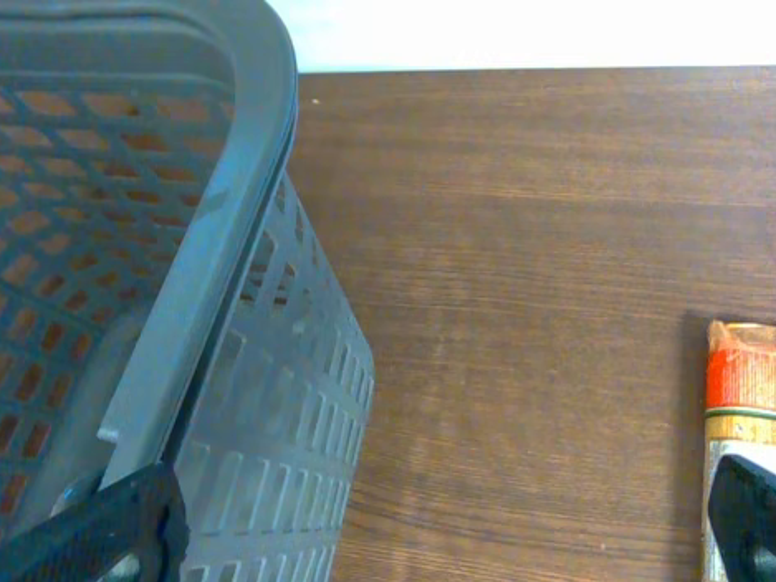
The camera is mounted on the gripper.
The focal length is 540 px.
lateral correction for the grey basket at (x=60, y=374):
11.7 inches left
remaining stroke from fingertips to the grey basket at (x=60, y=374):
10.5 inches
